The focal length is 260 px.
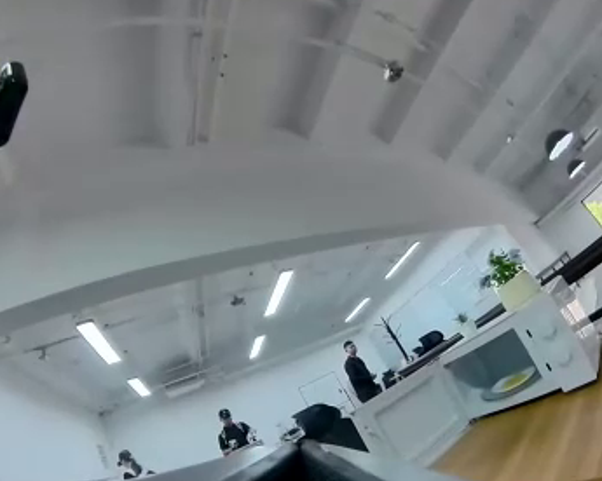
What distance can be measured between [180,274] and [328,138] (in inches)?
95.26

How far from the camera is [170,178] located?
1913 millimetres

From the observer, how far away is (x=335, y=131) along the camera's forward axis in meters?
3.180

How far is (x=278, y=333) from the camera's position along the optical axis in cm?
512.7

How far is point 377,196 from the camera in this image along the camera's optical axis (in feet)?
8.892

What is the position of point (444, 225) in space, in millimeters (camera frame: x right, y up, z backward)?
(1713, 241, -3012)

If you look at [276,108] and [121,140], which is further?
[276,108]

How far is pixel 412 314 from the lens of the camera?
5.097 metres

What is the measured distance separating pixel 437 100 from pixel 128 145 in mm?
3692

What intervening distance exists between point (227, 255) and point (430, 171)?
11.003ft

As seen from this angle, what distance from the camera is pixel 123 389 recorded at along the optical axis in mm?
3996

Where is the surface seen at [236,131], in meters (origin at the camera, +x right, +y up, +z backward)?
(-0.627, 1.095, -2.617)

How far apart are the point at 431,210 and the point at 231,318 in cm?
350.1

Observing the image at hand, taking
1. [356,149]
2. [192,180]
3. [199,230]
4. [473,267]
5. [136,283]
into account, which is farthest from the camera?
[473,267]

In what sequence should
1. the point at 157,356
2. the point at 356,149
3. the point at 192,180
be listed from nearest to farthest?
the point at 192,180 → the point at 356,149 → the point at 157,356

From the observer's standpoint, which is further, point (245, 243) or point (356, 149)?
point (356, 149)

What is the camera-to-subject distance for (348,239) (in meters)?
2.250

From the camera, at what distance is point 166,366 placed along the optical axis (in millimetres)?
4347

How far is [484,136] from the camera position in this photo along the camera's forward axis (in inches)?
159.67

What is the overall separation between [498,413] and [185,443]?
18.288ft

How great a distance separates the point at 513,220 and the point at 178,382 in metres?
7.364

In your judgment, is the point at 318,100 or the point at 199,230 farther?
the point at 318,100

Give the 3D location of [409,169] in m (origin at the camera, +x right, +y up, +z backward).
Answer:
(1.433, 0.994, -3.489)
